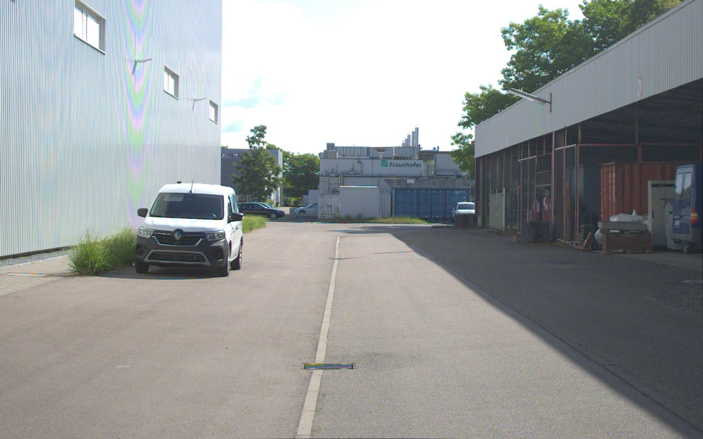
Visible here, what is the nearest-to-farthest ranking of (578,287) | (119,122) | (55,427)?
(55,427) → (578,287) → (119,122)

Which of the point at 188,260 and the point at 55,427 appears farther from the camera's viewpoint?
the point at 188,260

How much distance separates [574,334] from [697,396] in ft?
14.4

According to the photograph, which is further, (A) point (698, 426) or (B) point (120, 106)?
(B) point (120, 106)

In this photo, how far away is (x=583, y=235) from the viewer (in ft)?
134

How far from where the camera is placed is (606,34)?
3008 inches

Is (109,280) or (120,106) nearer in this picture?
(109,280)

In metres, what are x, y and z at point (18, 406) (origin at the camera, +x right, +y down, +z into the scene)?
(-2.40, 1.38, 9.09)

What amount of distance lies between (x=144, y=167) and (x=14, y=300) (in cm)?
2427

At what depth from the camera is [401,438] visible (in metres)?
8.38

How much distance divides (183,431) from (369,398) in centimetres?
205

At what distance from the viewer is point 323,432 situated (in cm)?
851

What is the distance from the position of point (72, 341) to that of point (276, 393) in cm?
369

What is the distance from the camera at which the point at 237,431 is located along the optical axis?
853 cm

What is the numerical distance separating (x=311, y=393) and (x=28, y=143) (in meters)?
18.0

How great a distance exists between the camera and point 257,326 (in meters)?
15.5

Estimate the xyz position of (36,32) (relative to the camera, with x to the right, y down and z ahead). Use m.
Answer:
(-6.89, -4.00, 27.61)

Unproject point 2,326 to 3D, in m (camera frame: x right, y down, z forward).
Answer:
(-3.91, 1.25, 14.16)

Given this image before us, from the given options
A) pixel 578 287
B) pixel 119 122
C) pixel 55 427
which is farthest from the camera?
pixel 119 122

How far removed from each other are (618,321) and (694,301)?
319cm

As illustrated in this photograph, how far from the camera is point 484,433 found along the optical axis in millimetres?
8347

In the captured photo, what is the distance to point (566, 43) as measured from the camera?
75127 millimetres

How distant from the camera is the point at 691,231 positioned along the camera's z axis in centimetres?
3099
